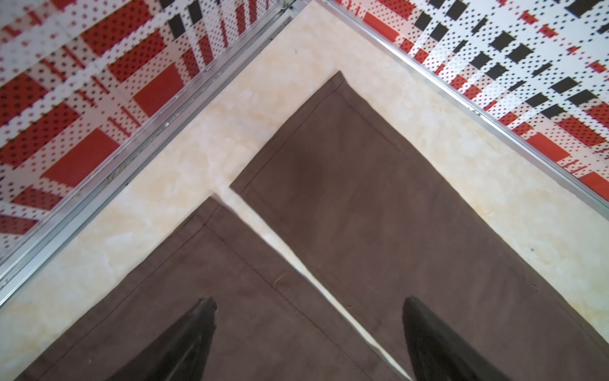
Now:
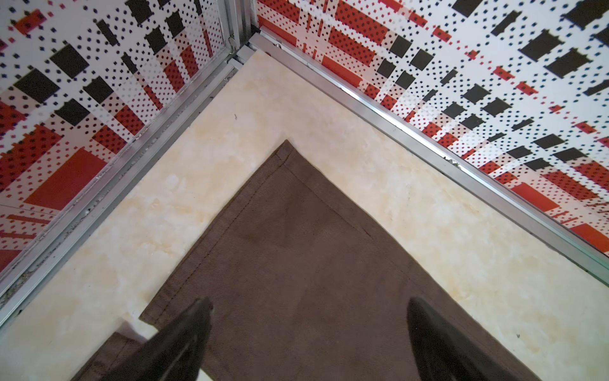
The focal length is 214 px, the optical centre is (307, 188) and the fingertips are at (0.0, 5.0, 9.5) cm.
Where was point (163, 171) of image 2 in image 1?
[240, 85]
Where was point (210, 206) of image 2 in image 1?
[277, 116]
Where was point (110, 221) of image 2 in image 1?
[200, 118]
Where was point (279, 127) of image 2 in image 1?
[332, 62]
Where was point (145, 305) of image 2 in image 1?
[229, 182]
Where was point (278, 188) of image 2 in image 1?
[332, 108]
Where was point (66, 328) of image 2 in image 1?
[171, 191]
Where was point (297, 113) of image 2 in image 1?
[346, 53]
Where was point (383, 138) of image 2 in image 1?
[418, 82]
